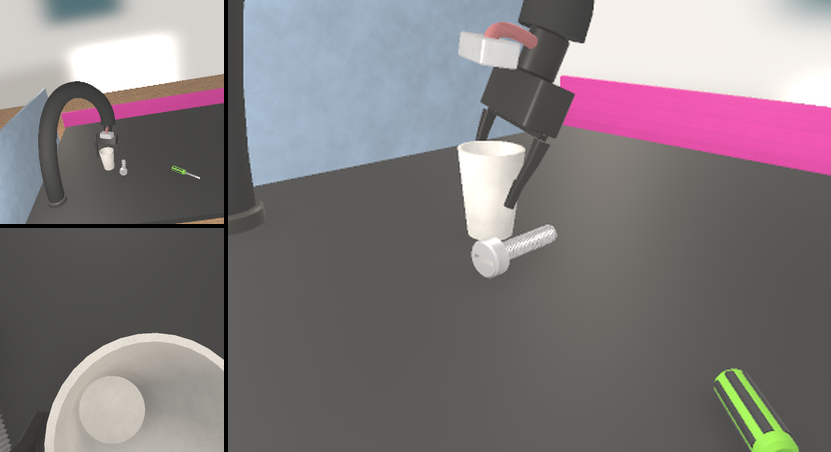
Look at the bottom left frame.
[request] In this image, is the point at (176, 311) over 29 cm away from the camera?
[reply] Nope.
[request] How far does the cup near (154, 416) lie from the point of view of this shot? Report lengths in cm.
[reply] 17.3 cm.
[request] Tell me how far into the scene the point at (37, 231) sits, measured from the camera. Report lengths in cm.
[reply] 19.9 cm.
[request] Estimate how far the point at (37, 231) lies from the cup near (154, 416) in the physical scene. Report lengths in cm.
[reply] 15.7 cm.
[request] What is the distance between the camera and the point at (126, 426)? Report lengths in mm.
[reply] 185 mm.
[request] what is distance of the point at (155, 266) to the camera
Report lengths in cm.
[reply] 20.9 cm.
